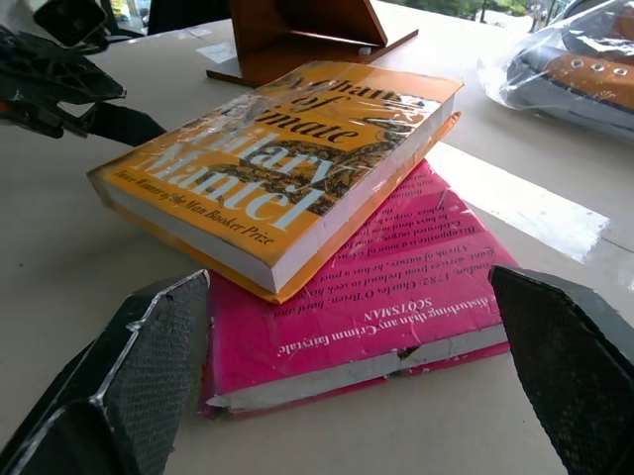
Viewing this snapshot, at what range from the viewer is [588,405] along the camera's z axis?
0.06 m

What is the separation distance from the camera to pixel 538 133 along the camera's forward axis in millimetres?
351

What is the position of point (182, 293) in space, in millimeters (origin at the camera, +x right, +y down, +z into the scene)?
(-28, 12, 86)

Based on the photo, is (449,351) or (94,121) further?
(94,121)

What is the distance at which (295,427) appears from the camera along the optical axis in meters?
0.17

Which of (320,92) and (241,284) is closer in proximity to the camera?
(241,284)

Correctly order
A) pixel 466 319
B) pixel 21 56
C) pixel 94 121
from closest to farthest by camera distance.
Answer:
pixel 466 319 → pixel 21 56 → pixel 94 121

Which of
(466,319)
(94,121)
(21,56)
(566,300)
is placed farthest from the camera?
(94,121)

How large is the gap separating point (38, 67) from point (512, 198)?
1.064 feet

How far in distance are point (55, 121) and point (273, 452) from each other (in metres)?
0.27

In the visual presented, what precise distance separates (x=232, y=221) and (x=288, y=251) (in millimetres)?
35

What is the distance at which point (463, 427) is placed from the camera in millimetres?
166

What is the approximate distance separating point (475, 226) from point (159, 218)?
0.17 meters

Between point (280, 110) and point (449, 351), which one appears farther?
point (280, 110)

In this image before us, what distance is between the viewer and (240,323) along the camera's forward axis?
180 millimetres

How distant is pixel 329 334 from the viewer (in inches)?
6.77

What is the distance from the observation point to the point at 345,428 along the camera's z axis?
0.550 feet

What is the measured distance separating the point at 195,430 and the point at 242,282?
69 mm

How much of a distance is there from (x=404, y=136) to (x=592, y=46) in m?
0.26

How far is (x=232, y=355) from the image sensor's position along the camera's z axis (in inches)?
6.60

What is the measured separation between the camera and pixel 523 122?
1.205 ft

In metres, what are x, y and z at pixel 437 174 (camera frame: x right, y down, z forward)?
(0.083, -0.041, 0.257)

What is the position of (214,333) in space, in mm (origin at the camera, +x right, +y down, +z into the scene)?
(-44, 44, 177)
